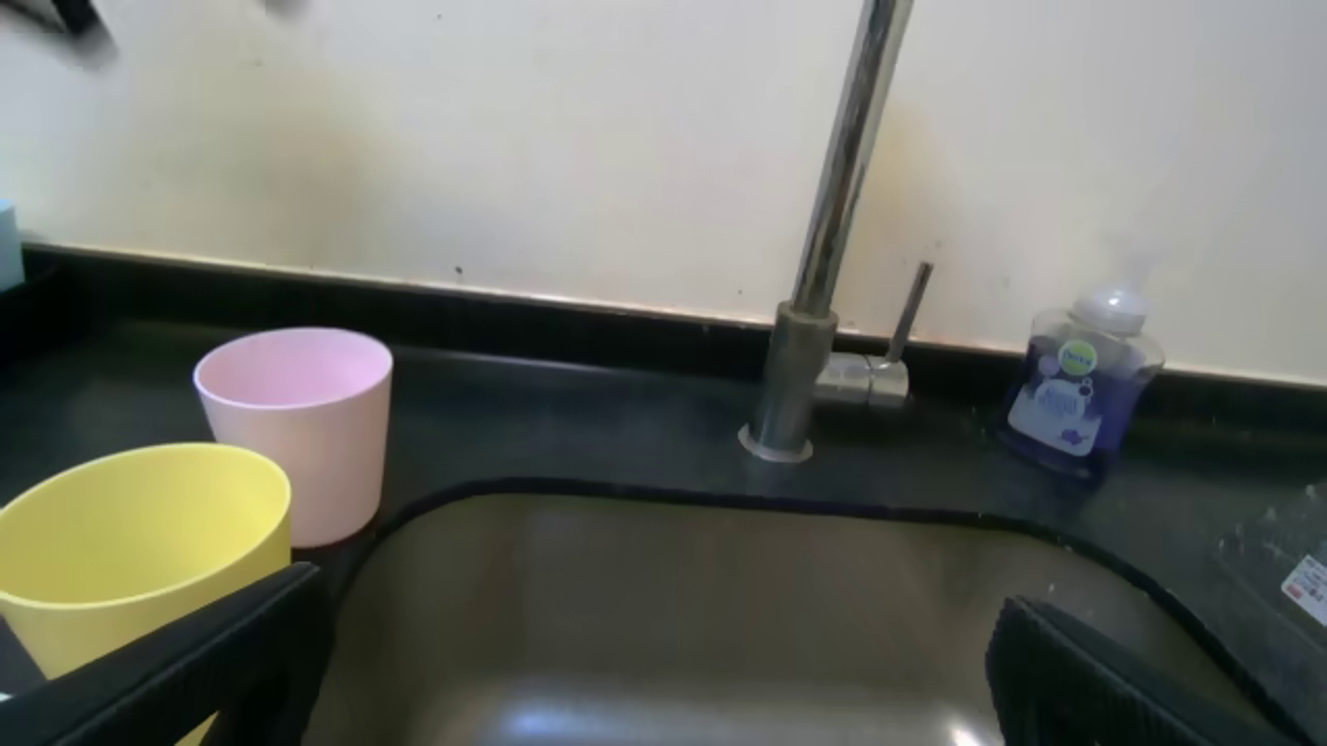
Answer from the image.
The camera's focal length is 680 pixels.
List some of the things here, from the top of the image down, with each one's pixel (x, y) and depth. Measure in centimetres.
metal faucet: [799, 365]; 39.0 cm
purple soap bottle: [1085, 369]; 42.6 cm
pink cup: [312, 400]; 32.3 cm
stainless steel sink: [494, 620]; 38.7 cm

